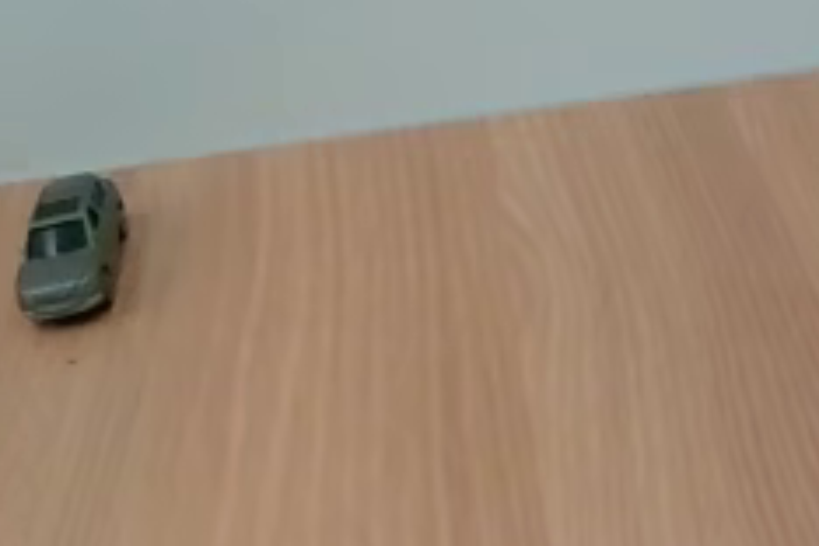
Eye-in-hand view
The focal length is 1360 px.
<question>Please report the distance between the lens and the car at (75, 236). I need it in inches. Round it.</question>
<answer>16 in</answer>
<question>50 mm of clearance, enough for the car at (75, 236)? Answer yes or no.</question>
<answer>yes</answer>
